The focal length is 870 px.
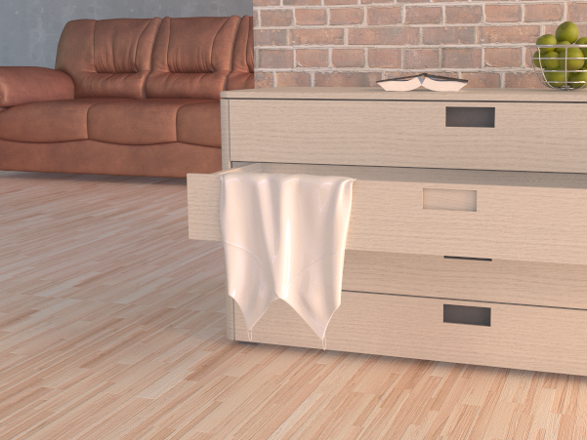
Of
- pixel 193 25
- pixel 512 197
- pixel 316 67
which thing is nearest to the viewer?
pixel 512 197

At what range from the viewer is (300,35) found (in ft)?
7.82

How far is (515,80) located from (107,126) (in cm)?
313

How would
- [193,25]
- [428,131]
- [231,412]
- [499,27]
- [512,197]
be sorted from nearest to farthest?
[512,197], [231,412], [428,131], [499,27], [193,25]

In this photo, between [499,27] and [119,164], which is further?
[119,164]

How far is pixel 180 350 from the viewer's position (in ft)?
6.88

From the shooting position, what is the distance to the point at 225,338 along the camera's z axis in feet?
7.16

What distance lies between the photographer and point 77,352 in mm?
2105

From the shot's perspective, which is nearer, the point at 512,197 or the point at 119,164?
the point at 512,197

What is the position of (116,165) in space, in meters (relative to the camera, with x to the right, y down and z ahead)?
(-0.98, -0.31, 4.92)

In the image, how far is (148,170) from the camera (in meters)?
4.85

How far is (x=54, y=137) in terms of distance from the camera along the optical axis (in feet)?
16.5

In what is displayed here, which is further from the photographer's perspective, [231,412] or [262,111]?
[262,111]

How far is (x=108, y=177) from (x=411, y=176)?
3513 millimetres

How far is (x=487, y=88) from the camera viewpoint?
2135 mm

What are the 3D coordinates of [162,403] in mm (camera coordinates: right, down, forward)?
(-261, 369, 1782)

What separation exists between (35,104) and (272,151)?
3.45m

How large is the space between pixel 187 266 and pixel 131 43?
3.01 metres

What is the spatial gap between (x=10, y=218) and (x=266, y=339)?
7.26 feet

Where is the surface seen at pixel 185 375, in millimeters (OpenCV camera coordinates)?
(-236, 340, 1935)

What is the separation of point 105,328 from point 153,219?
62.2 inches

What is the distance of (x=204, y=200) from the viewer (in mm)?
1828

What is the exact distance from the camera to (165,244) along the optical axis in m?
3.31
